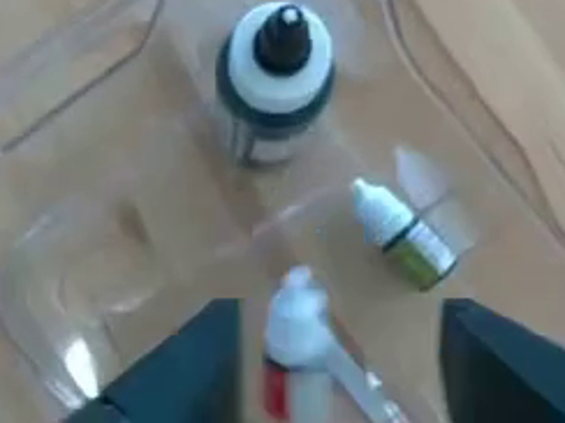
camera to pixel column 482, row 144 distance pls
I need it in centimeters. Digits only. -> 30.9
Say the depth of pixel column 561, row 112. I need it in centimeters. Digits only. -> 31.3
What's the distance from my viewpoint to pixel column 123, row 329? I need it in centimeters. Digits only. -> 28.8
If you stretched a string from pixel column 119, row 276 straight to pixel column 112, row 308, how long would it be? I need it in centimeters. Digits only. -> 1.3
